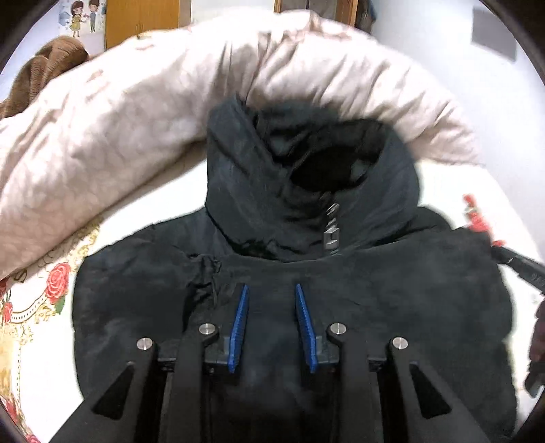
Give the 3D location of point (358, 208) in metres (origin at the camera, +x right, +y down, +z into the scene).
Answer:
(0.089, -0.025, 0.195)

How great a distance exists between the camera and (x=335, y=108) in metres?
0.308

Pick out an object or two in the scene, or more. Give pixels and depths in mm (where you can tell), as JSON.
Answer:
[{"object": "black hooded jacket", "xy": [306, 279]}, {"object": "metal zipper", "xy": [332, 226], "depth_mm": 191}, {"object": "crumpled pinkish duvet", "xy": [163, 102], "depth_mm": 211}, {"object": "yellow wardrobe", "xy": [143, 20]}, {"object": "brown garment", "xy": [44, 71]}]

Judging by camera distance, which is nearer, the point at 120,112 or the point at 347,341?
the point at 347,341

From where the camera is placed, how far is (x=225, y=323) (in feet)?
0.267

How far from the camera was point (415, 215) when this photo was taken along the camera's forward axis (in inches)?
8.19

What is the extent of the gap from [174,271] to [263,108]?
31.0cm

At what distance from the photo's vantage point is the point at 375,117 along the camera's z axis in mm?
324

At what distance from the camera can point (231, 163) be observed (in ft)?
0.693

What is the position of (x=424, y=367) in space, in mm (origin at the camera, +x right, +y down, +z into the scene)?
(56, 49, 48)

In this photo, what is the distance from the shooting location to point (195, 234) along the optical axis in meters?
0.183

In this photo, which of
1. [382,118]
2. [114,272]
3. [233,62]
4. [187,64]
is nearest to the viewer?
[114,272]

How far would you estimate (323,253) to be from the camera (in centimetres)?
18.4

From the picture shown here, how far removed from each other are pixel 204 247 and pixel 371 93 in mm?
393

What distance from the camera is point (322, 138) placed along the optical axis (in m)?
0.285

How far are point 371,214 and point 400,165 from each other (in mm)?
86

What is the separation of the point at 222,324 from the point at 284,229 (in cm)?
12.1

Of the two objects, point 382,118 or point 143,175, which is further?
point 382,118
